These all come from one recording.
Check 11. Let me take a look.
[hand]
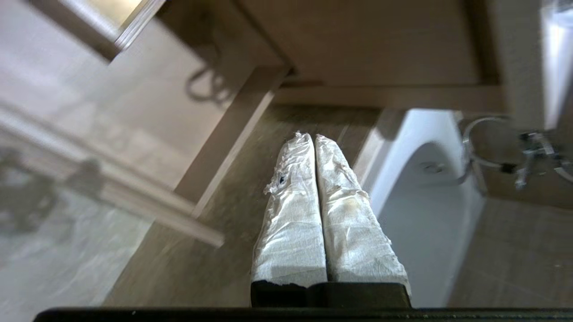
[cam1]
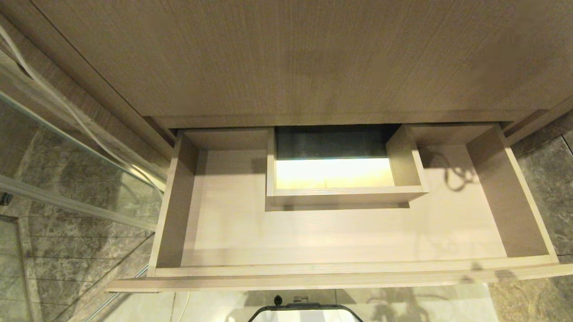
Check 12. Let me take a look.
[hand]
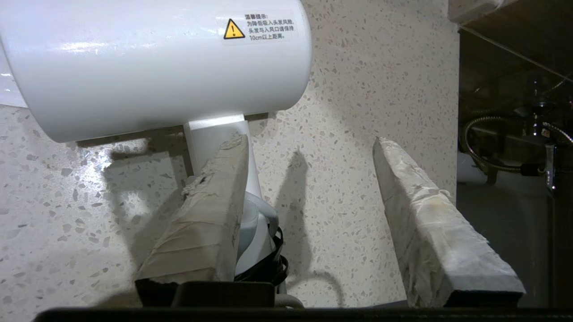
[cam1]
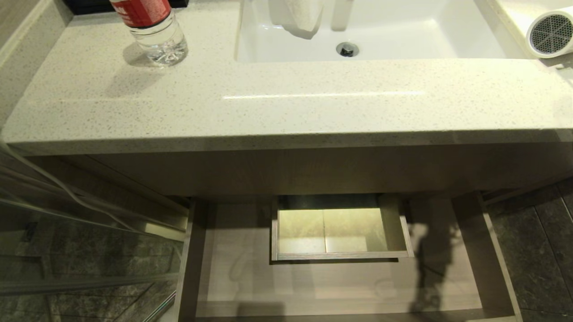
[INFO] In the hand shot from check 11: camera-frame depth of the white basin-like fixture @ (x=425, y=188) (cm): 99
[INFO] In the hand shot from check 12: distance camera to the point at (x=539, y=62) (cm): 36
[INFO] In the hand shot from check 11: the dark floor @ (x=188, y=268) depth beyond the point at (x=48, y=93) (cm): 20
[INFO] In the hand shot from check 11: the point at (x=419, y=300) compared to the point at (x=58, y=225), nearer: point at (x=58, y=225)
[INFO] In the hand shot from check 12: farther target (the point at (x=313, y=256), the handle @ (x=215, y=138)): point at (x=313, y=256)
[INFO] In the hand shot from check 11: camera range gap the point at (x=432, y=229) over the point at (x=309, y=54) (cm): 50
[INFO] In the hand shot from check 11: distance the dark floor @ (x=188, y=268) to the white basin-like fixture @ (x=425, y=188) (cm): 79
